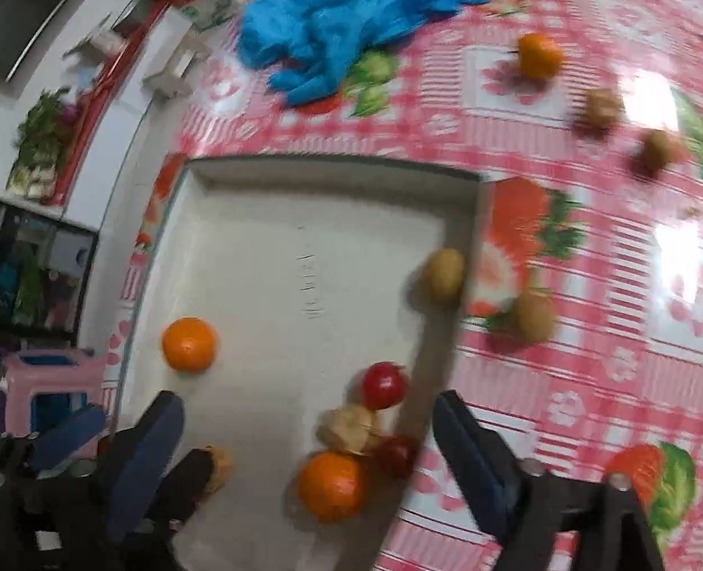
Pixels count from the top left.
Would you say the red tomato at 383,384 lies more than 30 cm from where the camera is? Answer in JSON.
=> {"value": false}
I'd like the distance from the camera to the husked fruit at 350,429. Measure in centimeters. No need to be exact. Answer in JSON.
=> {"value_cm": 15}
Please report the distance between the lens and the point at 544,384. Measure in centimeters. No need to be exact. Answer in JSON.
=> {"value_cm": 15}
